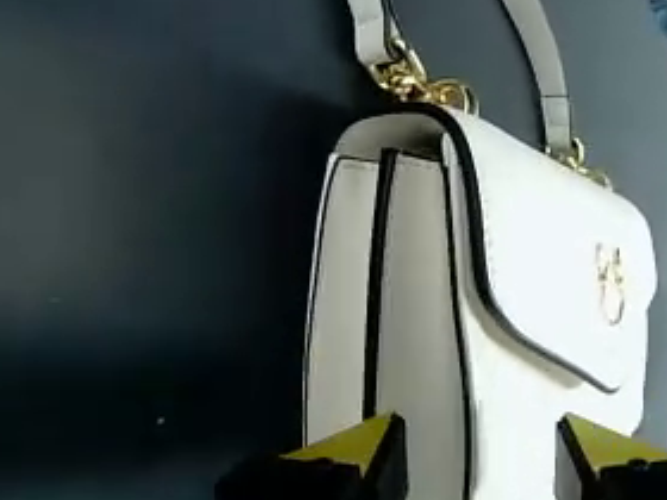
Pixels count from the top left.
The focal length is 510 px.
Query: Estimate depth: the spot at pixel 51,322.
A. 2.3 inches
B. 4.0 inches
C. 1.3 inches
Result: B
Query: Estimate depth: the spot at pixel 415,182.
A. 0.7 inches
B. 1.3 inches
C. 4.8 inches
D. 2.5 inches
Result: C
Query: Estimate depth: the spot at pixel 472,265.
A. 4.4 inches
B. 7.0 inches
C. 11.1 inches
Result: A
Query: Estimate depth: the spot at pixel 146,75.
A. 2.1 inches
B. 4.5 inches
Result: B
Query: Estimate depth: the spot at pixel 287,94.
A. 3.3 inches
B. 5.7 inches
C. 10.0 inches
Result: B
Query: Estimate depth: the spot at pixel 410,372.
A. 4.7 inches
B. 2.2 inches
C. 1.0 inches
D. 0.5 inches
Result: A
